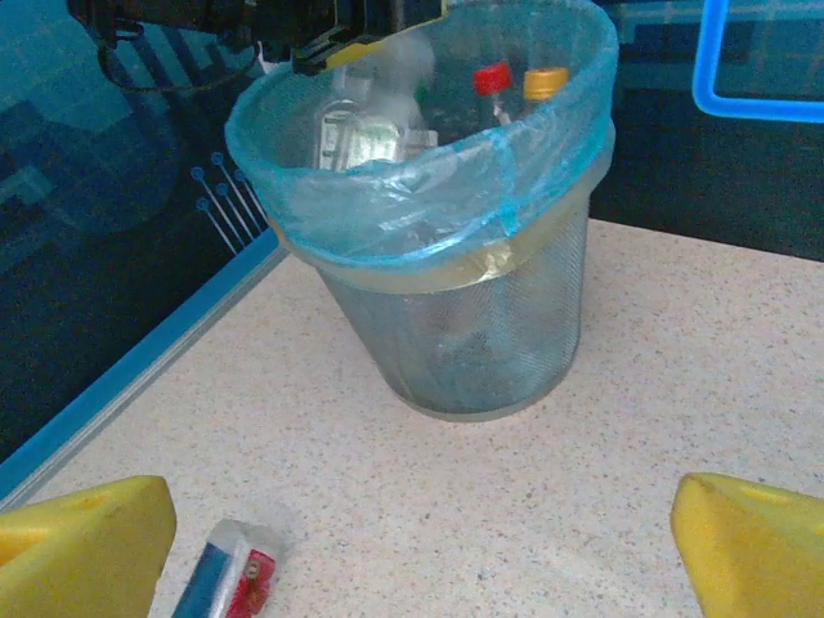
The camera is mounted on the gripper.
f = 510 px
Nudging the bottle at (542,83) so it sits nearer the image's vertical centre line means moving it which way, left or right? -> left
With the camera held level facing south, which way from centre lies the bottle at (542,83), east or west? -> west
